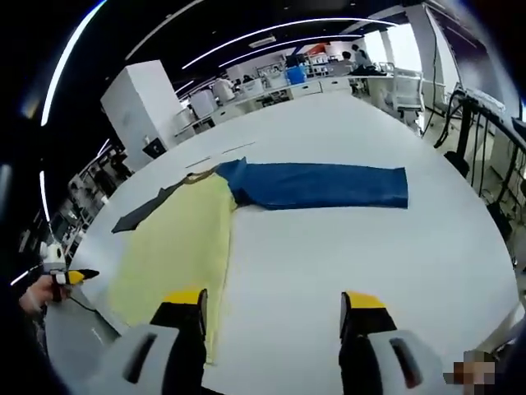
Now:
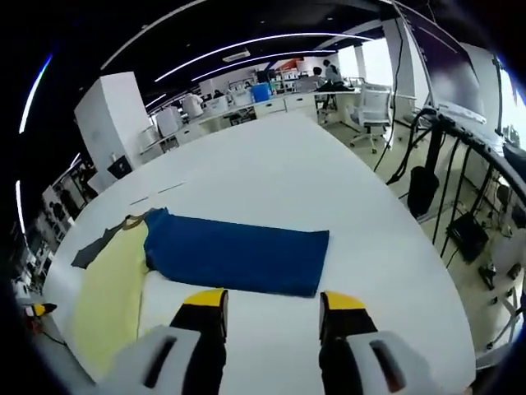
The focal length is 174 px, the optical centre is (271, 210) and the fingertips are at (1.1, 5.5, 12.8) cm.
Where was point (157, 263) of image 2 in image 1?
[253, 195]
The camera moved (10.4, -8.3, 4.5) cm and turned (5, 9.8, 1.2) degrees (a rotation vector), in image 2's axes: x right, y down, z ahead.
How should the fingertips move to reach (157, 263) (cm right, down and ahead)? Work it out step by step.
In image 1: (253, 195)
Lens distortion: too large to triangulate
Depth ≈ 23.8 cm
Right of the camera ≈ -19.2 cm
Down from the camera ≈ 9.0 cm
Offset = (right, down, depth) - fingertips = (-19.2, 9.0, 23.8) - (1.1, 5.5, 12.8) = (-20.3, 3.5, 11.0) cm
Between the fingers? no
